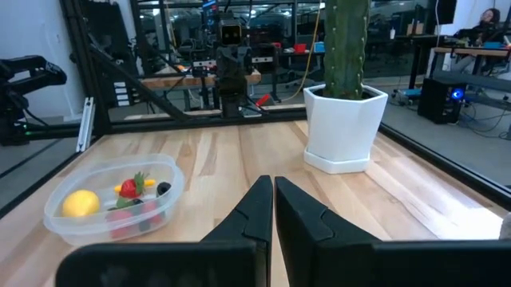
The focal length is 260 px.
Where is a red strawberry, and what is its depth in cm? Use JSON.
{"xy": [116, 215], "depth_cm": 31.0}
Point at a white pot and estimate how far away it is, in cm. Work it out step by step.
Position in the image: (343, 119)
Endpoints: (308, 129), (377, 129)
Size in pixels = 377 - 308 = 69 px
True size ≈ 11.7 cm
Depth = focal length * true size / size in pixels = 260 * 11.7 / 69 = 44.1 cm
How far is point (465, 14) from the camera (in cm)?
335.2
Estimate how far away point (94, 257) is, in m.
0.03
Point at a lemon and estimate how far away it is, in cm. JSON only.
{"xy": [81, 206], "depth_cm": 35.1}
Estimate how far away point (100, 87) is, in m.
0.68
